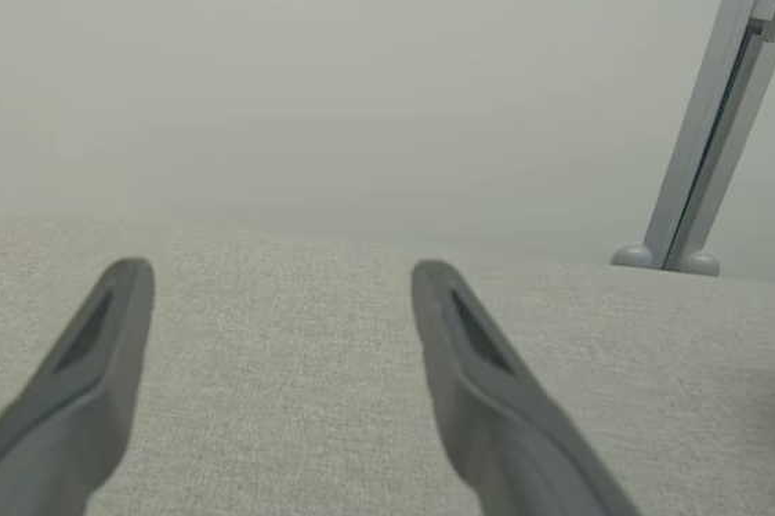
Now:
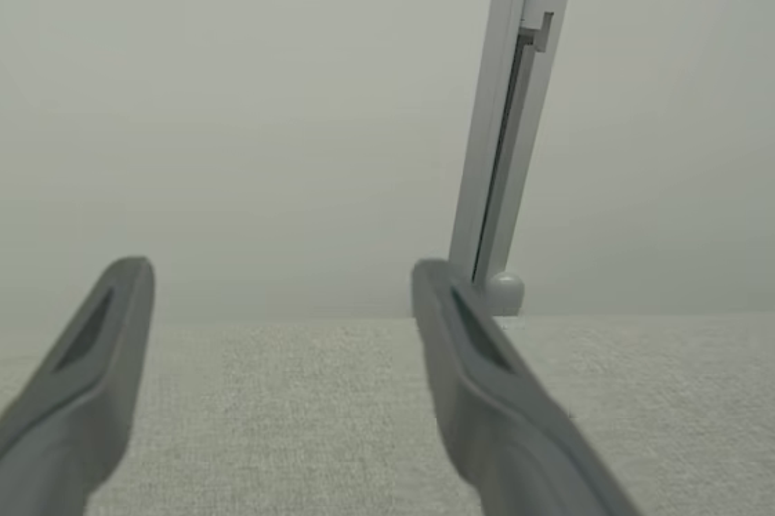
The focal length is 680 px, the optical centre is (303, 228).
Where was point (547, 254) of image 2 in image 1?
[748, 238]
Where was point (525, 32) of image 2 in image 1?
[755, 22]
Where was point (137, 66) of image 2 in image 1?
[388, 34]
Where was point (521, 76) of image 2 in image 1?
[746, 63]
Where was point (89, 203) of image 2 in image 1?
[329, 148]
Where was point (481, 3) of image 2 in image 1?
out of view
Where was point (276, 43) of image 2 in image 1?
[514, 19]
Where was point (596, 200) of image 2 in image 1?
out of view
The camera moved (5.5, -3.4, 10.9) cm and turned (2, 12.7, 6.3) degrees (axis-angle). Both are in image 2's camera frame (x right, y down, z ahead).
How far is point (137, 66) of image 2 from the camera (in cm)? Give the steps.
Match in image 1: (388, 34)
Lens distortion: small
Without the rotation = (388, 34) rotated by (-2, -12.7, -6.3) degrees = (216, 60)
Disparity in x = 216 - 137 = 79 px
Pixels from centre = 216 - 303 = -87 px
Depth = (focal length * move right - pixels from centre * move ahead) / disparity = (680 * 5.5 - (-87) * 10.9) / 79 = (3740 - (-948.3)) / 79 = 4688.3 / 79 = 59.3 cm
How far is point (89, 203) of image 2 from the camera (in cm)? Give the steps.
Match in image 1: (329, 148)
Lens distortion: small
Without the rotation = (329, 148) rotated by (-2, -12.7, -6.3) degrees = (169, 177)
Disparity in x = 169 - 89 = 80 px
Pixels from centre = 169 - 303 = -134 px
Depth = (focal length * move right - pixels from centre * move ahead) / disparity = (680 * 5.5 - (-134) * 10.9) / 80 = (3740 - (-1460.6)) / 80 = 5200.6 / 80 = 65.0 cm
